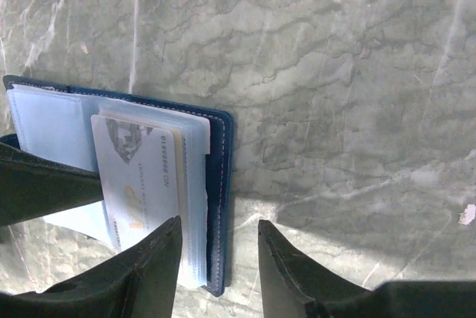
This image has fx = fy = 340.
Query: Need depth of the card holder near (x=221, y=120) from the camera.
Result: 6 inches
Query: Tell me how far the end effector's fingertips are from the pale credit card.
a) 2 inches
b) 4 inches
Result: a
Query: am I lined up on the card holder near (x=221, y=120) to within 0.53 inches
a) Yes
b) No
Result: b
